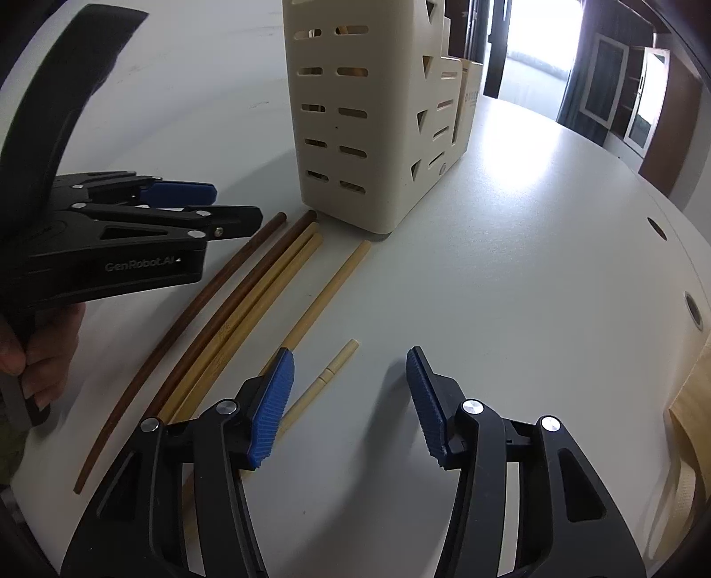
Relative to the camera, the table near (511, 267) sits at a depth of 17.2 cm.
The surface at (416, 387) lies at roughly 10.3 cm from the camera.
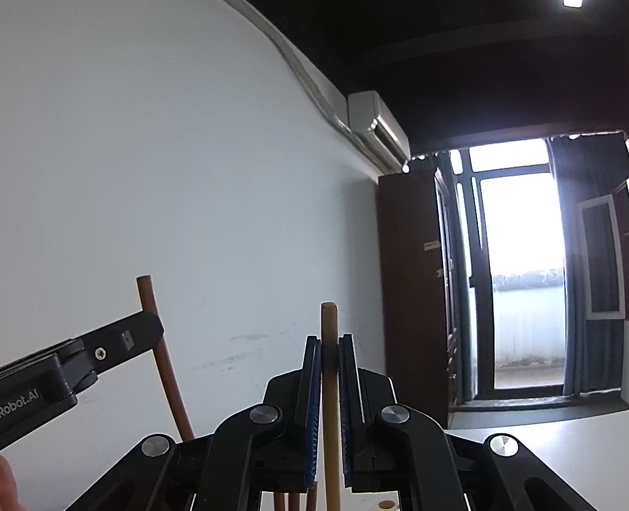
Relative to the camera, the white table near (589, 438) sits at a depth of 48.7 cm.
The surface at (559, 355) lies at roughly 242.1 cm from the camera.
